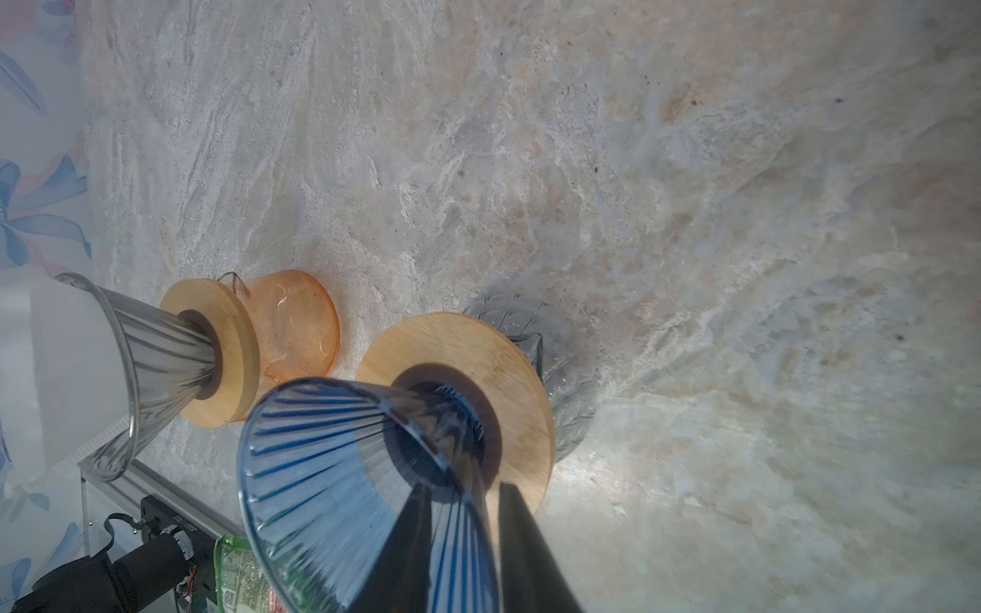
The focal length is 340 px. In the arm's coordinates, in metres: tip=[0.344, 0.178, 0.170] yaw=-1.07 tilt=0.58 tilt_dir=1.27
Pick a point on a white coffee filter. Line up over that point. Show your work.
White coffee filter: at (74, 345)
Spot straight below the gripper: (511, 430)
Offset right in the image ≈ -0.192 m
Offset up in the image ≈ 0.030 m
Image right, in the arm's axes = (cos(yaw), sin(yaw)) = (cos(-1.07), sin(-1.07)) = (0.480, -0.877)
Image up, in the arm's axes = (-sin(yaw), cos(yaw)) = (0.877, 0.480)
Move = offset right · image right + offset up · image up = -0.192 · (0.480, -0.877) + 0.030 · (0.877, 0.480) = (-0.066, 0.183) m
New position = tip + move = (0.344, 0.178) + (-0.066, 0.183) = (0.278, 0.361) m
Distance to move = √((-0.066)² + 0.183²) = 0.195 m
Lined up before moving (within 0.02 m)? 0.195 ≥ 0.02, so no
